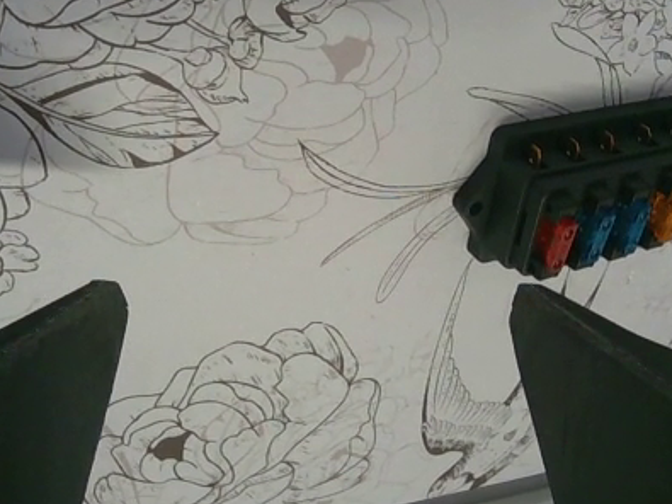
From the fingertips, how far forward (along the gripper axis) is the fuse box at (x=582, y=188)?
5.8 centimeters.
gap between jaw tips and the yellow fuse at (x=669, y=208)?
14.4 centimeters.
What lateral offset separates the fuse box at (x=582, y=188) from the gripper's fingertips?
Right: 8.7 centimeters.
